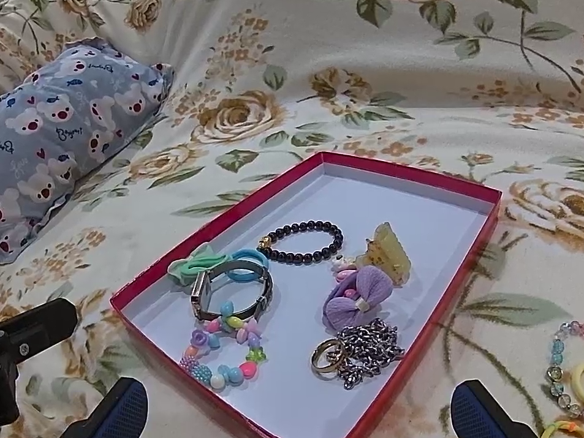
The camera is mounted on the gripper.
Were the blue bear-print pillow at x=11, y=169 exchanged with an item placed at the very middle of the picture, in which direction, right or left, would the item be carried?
left
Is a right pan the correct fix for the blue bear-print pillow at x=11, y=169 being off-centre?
no
